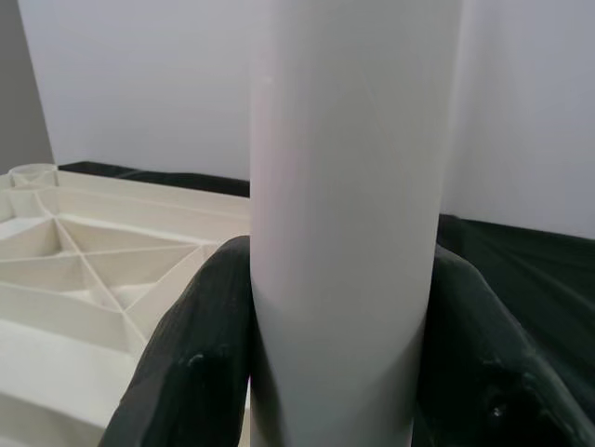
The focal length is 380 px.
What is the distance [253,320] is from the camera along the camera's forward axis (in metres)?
0.069

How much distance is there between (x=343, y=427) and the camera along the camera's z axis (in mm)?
67

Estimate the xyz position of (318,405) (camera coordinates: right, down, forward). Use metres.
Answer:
(0.004, 0.033, 0.066)

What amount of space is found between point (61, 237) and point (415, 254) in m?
0.367

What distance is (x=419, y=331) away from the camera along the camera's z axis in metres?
0.068

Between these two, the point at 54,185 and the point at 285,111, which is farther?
the point at 54,185

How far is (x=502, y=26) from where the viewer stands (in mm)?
435

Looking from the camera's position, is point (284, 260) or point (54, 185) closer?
point (284, 260)

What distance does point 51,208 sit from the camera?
1.378 ft

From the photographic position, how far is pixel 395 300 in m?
0.062

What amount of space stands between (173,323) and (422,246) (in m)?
0.042

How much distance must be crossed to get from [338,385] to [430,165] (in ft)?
0.131

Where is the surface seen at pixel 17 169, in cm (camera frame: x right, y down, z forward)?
(-35.9, -6.3, 48.1)

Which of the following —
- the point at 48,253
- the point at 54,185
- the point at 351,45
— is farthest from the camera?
the point at 54,185

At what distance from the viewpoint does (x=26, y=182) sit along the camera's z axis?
45.2 centimetres

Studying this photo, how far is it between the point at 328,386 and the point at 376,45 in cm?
5.5

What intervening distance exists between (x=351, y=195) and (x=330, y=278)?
0.014 m

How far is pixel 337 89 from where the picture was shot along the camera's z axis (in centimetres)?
5.6

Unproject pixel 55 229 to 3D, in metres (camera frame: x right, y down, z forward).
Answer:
(-0.224, 0.010, 0.348)

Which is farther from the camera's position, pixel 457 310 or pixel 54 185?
pixel 54 185

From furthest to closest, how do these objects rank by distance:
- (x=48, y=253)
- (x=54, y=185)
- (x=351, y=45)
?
(x=54, y=185) → (x=48, y=253) → (x=351, y=45)

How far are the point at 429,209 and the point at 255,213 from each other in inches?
1.18

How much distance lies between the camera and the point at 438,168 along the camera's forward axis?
63mm
